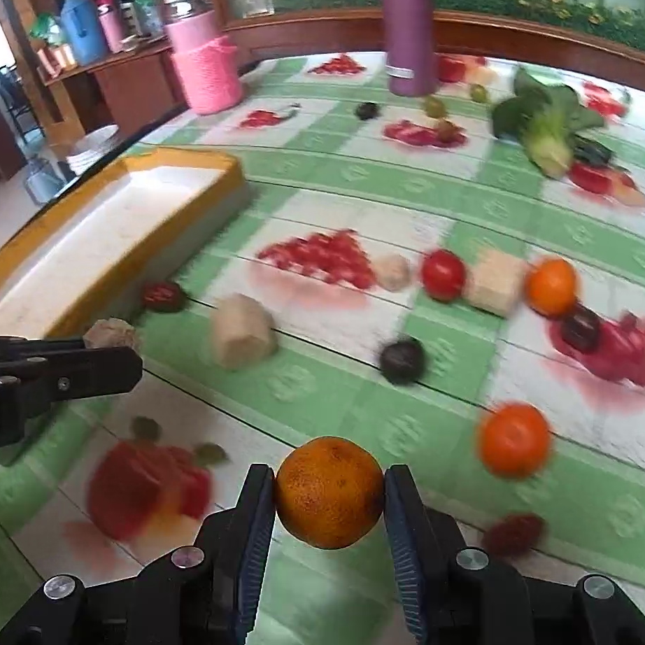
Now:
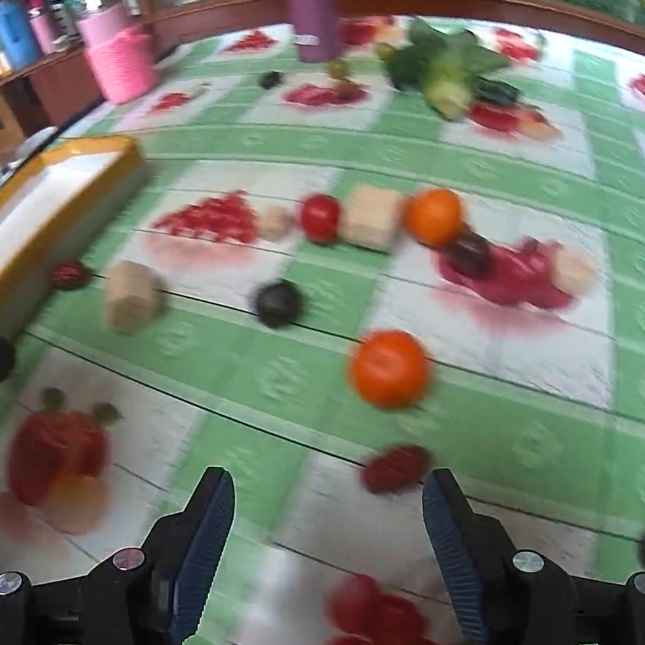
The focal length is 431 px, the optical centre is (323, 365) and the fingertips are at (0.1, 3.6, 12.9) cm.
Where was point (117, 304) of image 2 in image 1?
[232, 341]
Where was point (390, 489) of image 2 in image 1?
[506, 554]
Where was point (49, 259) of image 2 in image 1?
[143, 276]
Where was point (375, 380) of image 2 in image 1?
[505, 451]
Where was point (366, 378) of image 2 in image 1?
[496, 448]
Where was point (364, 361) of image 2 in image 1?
[496, 431]
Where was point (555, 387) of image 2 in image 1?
out of view
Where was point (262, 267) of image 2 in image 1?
[379, 317]
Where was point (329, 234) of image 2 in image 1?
[452, 292]
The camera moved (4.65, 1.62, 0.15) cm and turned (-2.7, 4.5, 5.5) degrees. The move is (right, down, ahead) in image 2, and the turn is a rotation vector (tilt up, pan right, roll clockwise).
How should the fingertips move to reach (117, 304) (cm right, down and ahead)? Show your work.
Same point in image 1: (232, 341)
Lens distortion: too large to triangulate
Depth ~ 21.7 cm
Right of the camera ~ -11.4 cm
Down from the camera ~ -3.4 cm
From the fingertips = (right, down, depth) - fingertips = (-11.4, -3.4, 21.7) - (0.1, 3.6, 12.9) = (-11.5, -7.0, 8.8) cm
Would closing now pinch that exact spot? no
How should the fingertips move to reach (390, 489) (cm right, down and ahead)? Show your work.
Same point in image 1: (506, 554)
Lens distortion: too large to triangulate
Depth ~ 16.7 cm
Right of the camera ~ 2.7 cm
Down from the camera ~ 5.0 cm
From the fingertips = (right, down, depth) - fingertips = (2.7, 5.0, 16.7) - (0.1, 3.6, 12.9) = (2.6, 1.4, 3.8) cm
Would closing now pinch that exact spot? no
